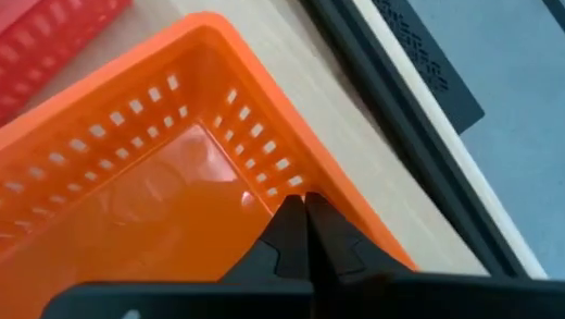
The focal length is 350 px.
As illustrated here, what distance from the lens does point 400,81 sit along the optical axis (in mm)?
212

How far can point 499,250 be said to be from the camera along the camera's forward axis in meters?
0.21

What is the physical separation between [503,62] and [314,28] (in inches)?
54.23

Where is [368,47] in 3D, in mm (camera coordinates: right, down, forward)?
(51, -67, 212)

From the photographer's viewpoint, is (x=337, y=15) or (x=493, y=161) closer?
(x=337, y=15)

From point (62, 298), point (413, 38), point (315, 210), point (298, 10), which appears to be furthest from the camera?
point (413, 38)

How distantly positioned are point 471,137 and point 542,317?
1.35 m

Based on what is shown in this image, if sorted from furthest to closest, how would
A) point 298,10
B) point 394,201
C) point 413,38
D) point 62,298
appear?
point 413,38, point 298,10, point 394,201, point 62,298

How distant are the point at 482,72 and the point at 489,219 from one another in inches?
50.30

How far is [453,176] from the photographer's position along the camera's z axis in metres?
0.21

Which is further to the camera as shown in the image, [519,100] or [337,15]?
[519,100]

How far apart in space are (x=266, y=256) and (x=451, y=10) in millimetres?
1491

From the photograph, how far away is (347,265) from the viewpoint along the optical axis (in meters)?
0.07

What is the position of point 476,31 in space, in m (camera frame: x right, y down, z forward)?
(0.709, -0.471, 1.311)

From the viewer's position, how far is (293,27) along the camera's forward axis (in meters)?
0.22

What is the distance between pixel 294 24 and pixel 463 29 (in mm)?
1320

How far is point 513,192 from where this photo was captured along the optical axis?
1242 mm

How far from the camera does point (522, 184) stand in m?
1.25

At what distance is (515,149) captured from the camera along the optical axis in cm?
127.0

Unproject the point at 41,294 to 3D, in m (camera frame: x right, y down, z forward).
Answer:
(-0.106, 0.059, 0.150)

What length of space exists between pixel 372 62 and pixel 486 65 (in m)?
1.31

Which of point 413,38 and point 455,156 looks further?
point 413,38

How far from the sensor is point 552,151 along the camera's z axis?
1.30 m
